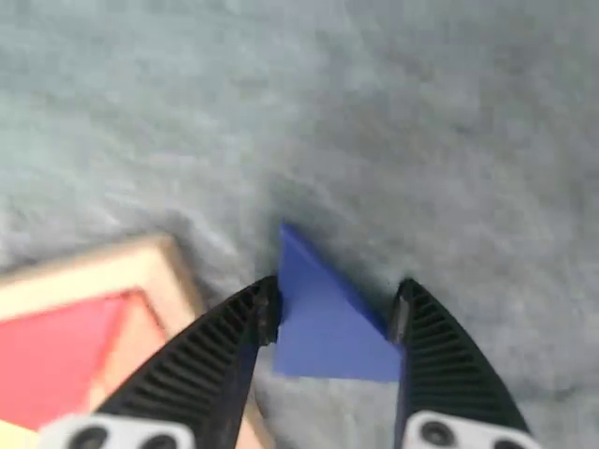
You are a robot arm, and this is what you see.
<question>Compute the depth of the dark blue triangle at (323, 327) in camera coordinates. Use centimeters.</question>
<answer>Estimated at 11.9 centimeters.</answer>
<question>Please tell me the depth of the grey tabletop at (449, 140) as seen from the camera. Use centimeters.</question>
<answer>10.2 centimeters, roughly.</answer>
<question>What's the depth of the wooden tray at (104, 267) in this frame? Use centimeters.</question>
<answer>It's about 11.1 centimeters away.</answer>
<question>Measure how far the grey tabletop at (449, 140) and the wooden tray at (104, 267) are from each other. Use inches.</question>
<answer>It's about 3.6 inches.</answer>
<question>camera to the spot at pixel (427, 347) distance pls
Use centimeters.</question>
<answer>Approximately 9.7 centimeters.</answer>
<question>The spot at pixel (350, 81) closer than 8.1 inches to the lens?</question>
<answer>Yes</answer>
